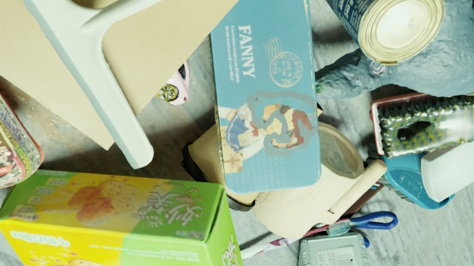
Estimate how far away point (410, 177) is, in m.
0.724
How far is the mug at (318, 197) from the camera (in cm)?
69.5
